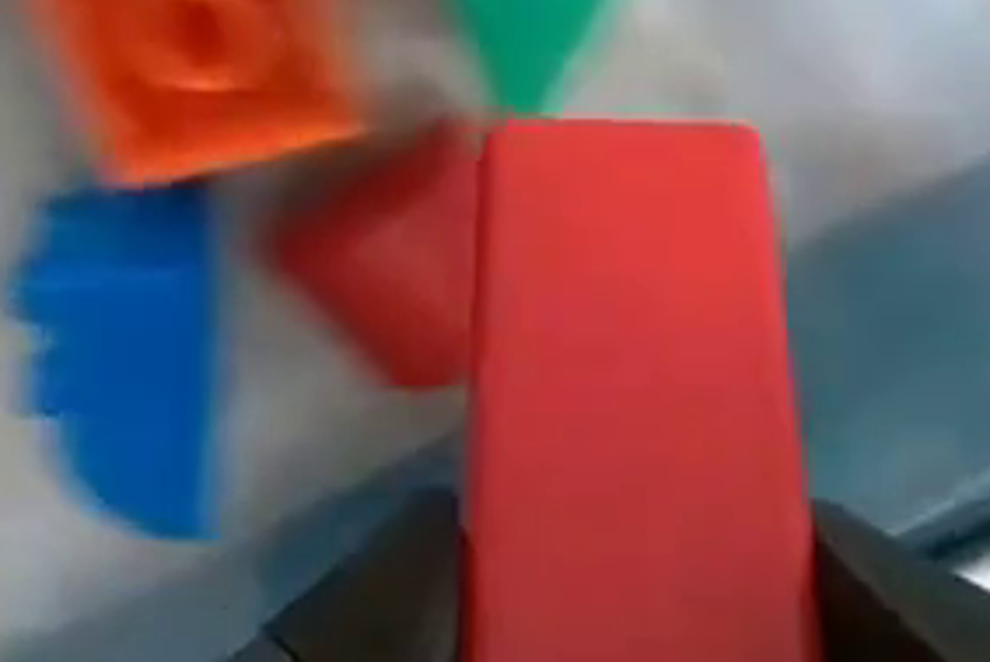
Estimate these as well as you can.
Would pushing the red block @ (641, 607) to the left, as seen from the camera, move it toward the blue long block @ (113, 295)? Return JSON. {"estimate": "yes"}
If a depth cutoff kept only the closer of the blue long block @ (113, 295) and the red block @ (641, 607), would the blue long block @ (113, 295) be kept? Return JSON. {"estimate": "no"}
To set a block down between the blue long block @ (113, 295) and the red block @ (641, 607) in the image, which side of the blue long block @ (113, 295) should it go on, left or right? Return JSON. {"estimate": "right"}
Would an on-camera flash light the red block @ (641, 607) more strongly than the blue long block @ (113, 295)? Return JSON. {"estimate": "yes"}
